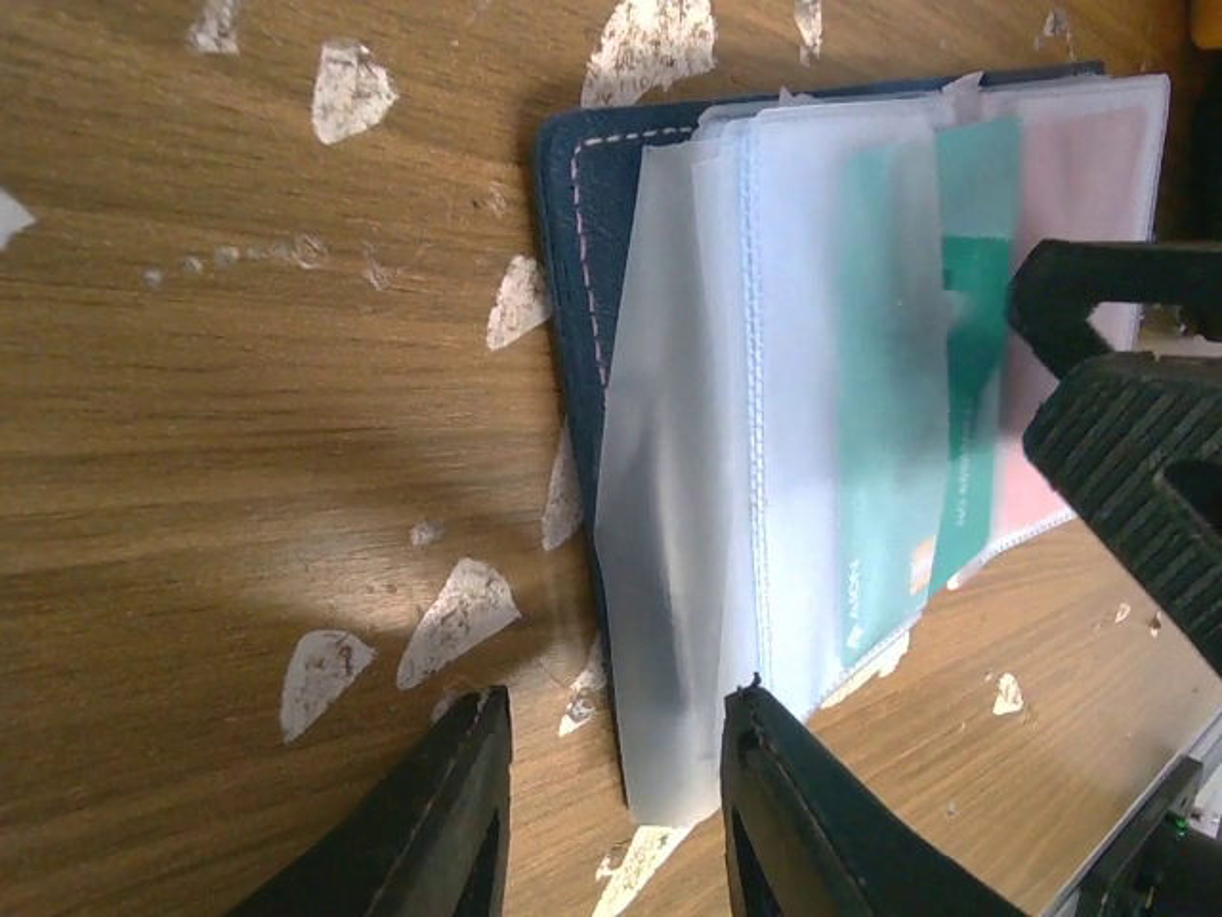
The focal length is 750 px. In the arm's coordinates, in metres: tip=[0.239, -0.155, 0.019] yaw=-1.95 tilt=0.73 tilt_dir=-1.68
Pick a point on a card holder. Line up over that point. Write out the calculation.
Card holder: at (573, 247)
Spot straight below the gripper: (557, 695)
Offset right in the picture ≈ 0.001 m
Offset up in the picture ≈ 0.060 m
Picture right, in the arm's axes = (cos(yaw), sin(yaw)) = (cos(-1.95), sin(-1.95)) = (-0.370, -0.929)
Picture up, in the arm's axes = (-sin(yaw), cos(yaw)) = (0.929, -0.370)
Move = offset right · picture right + offset up · picture up = 0.001 · (-0.370, -0.929) + 0.060 · (0.929, -0.370) = (0.055, -0.023) m
Goal = tip + move = (0.239, -0.155) + (0.055, -0.023) = (0.294, -0.178) m
Distance to move = √(0.055² + (-0.023)²) = 0.060 m
Lined up before moving (within 0.02 m)? 0.060 ≥ 0.02, so no
